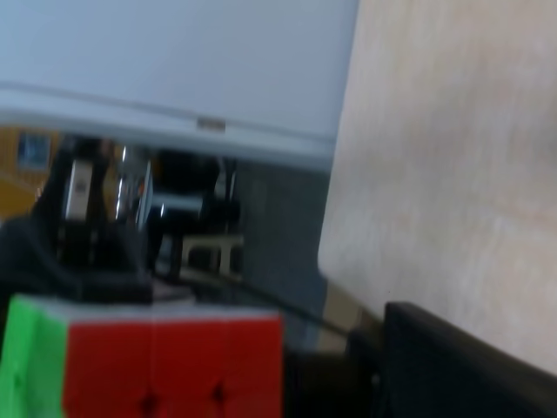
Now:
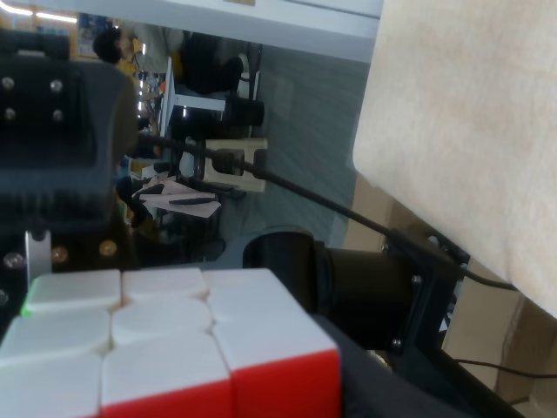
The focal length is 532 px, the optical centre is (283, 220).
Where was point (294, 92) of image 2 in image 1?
[268, 192]
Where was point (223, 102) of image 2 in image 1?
[200, 201]
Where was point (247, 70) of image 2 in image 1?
[224, 172]
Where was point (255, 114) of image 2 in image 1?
[232, 211]
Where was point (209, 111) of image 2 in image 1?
[186, 210]
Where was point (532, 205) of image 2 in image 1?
[472, 310]
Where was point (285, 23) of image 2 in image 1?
[253, 144]
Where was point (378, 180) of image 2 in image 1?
[341, 284]
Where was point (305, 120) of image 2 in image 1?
[280, 218]
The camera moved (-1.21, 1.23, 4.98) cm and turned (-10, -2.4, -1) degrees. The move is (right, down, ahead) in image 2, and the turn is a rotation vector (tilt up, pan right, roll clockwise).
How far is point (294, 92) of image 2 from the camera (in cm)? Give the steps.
Same point in image 1: (268, 192)
Lens distortion: small
Corrected for the turn = (268, 192) rotated by (10, 2.4, 1) degrees = (292, 97)
Parallax in y = 97 − 92 = 5 px, too small to triangulate
Depth by eye ≈ 295.1 cm
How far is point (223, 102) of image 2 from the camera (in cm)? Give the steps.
Same point in image 1: (200, 201)
Lens distortion: small
Corrected for the turn = (200, 201) rotated by (10, 2.4, 1) degrees = (222, 106)
Parallax in y = 106 − 102 = 4 px, too small to triangulate
Depth by eye ≈ 343.9 cm
